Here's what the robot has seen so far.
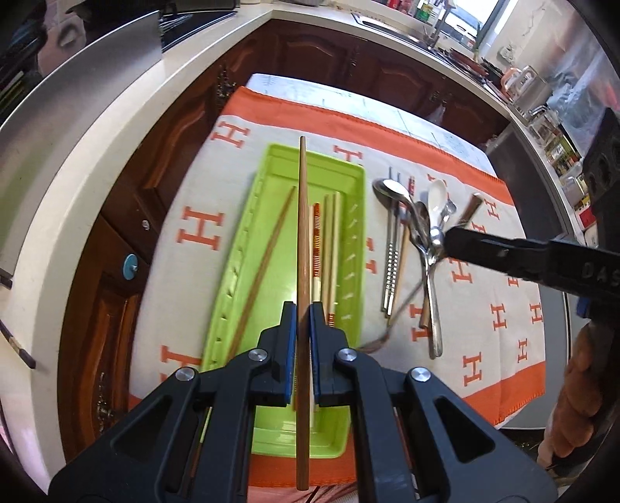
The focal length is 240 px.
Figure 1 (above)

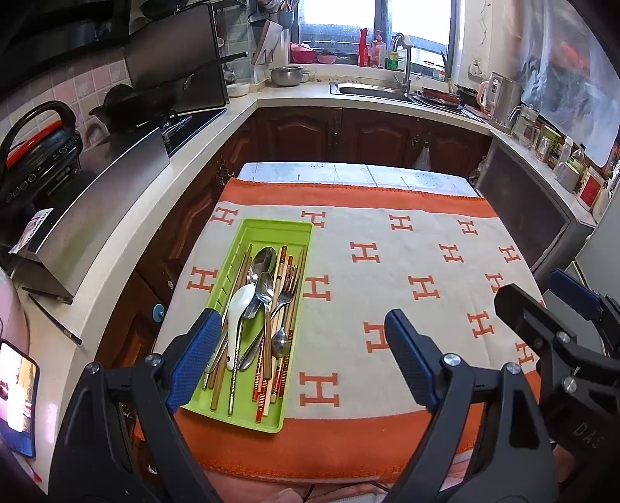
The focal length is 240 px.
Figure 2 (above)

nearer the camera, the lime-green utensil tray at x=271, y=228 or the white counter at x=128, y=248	white counter
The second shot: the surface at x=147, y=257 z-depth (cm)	35.3
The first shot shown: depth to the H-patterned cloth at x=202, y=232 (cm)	23.8
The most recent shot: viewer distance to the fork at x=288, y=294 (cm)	33.0
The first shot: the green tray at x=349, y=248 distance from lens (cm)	24.6
